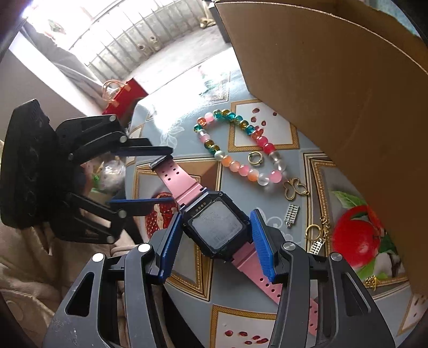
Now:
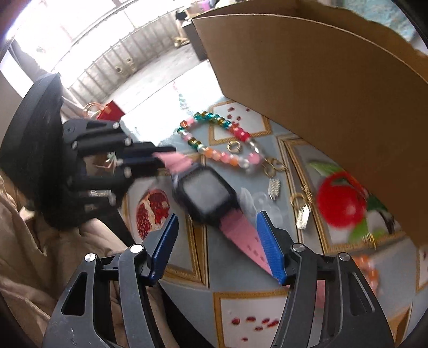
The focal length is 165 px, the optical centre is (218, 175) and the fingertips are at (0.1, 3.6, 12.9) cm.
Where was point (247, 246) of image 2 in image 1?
[253, 274]
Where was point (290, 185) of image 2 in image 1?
[309, 212]
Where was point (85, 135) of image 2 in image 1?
[81, 136]
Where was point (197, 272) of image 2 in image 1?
[200, 284]
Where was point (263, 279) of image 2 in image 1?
[262, 300]
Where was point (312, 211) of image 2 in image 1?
[325, 245]
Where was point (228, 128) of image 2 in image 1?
[251, 135]
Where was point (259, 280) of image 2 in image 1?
[258, 301]
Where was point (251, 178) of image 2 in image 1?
[268, 197]
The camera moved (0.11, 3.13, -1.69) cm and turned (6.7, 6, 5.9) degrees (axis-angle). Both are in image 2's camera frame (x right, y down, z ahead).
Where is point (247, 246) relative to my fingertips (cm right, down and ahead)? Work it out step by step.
Match in image 1: (253, 274)
Lens distortion: too large to triangulate
Estimated depth ~ 12.9 cm
Right of the camera ~ 2.5 cm
Down from the camera ~ 6.1 cm
From the fingertips = (right, down, depth) - fingertips = (2.5, 6.1, 12.9) - (0.1, 3.6, 12.9) = (2.4, 2.5, 0.0) cm
Between the fingers? no
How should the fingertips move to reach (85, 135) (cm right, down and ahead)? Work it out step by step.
Match in image 1: (81, 136)
Lens distortion: too large to triangulate
Estimated depth ~ 13.7 cm
Right of the camera ~ -15.1 cm
Down from the camera ~ -4.6 cm
From the fingertips = (right, down, depth) - fingertips = (-15.1, -4.6, 13.7) - (0.1, 3.6, 12.9) = (-15.2, -8.2, 0.8) cm
Between the fingers? no
